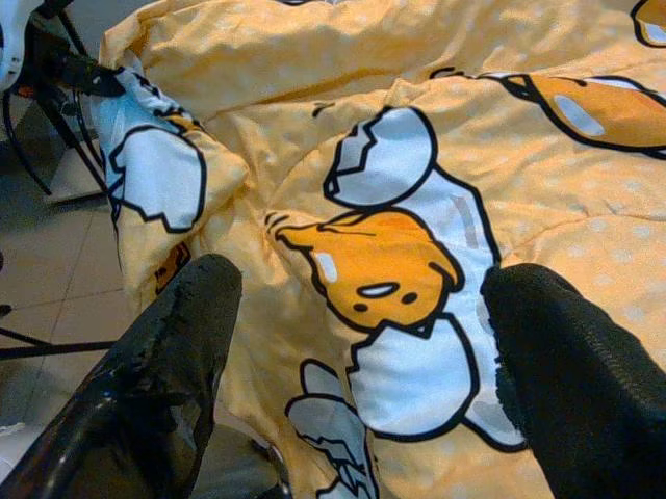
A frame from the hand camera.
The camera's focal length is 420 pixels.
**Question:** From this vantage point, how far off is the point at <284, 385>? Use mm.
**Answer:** 447 millimetres.

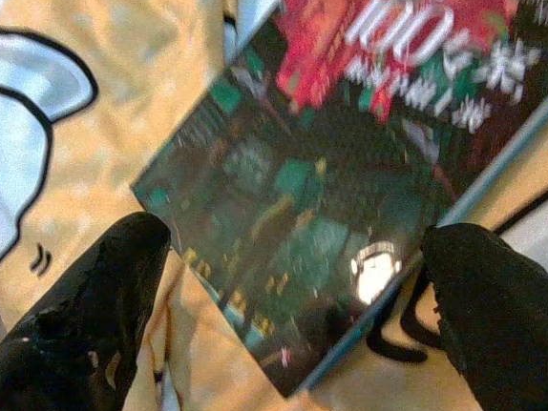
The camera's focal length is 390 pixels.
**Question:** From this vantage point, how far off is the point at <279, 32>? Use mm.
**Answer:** 190 millimetres.

